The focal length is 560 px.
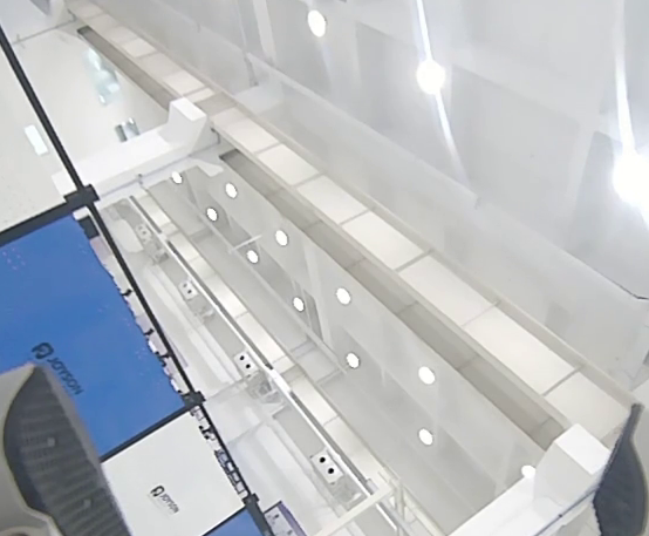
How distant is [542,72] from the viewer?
17.109ft

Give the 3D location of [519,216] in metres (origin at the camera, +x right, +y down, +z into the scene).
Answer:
(2.102, -0.547, 6.160)

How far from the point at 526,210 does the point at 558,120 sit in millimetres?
1029

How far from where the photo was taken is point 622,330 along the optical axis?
5491 mm

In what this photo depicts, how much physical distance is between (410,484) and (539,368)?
331.5 centimetres

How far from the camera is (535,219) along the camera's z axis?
5983mm

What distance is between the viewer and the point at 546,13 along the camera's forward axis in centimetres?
497.9

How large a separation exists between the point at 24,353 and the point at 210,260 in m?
7.531

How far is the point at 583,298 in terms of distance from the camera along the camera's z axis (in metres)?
5.758

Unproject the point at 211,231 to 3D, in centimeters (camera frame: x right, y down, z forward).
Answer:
(-201.8, -63.2, 1047.2)

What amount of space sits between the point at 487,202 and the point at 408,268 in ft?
4.705

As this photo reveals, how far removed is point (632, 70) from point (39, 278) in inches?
176.29

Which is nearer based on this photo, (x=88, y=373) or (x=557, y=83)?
(x=88, y=373)

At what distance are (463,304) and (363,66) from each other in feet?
9.986

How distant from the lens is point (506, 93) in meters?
5.652

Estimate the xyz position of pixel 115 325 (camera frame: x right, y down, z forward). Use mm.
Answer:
(-1059, 289, 2865)

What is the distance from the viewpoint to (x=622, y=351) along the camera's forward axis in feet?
18.353

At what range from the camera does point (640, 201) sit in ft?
16.130

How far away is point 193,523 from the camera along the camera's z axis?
3.984 meters
